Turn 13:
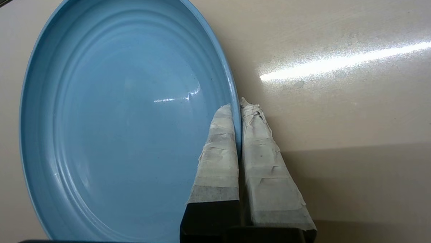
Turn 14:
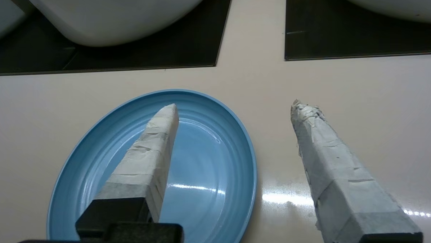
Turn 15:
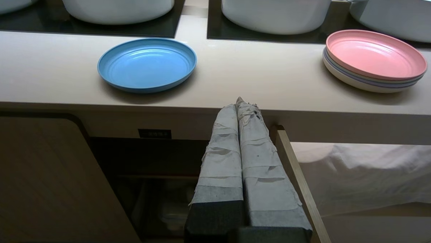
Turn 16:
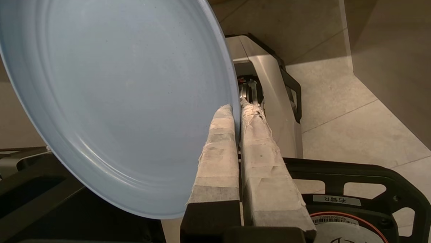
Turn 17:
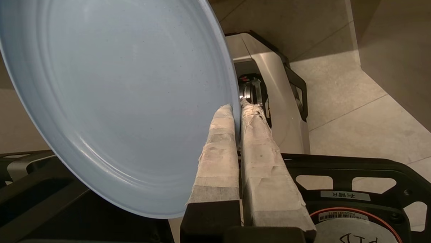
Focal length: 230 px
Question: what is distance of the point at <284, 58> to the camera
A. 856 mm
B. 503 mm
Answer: A

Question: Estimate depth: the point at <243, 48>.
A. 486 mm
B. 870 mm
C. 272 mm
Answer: B

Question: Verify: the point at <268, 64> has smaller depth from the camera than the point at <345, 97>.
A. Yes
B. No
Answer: A

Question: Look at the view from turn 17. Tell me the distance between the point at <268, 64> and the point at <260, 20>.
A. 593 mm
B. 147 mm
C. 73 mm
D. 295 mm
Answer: D

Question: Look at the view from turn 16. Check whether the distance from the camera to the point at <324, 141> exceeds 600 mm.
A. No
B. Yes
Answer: B

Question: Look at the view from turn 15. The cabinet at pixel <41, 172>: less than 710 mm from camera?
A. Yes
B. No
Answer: A

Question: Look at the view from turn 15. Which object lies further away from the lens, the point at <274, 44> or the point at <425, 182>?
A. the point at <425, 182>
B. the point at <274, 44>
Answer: A

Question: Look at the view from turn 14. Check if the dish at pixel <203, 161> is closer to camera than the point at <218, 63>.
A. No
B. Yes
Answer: B

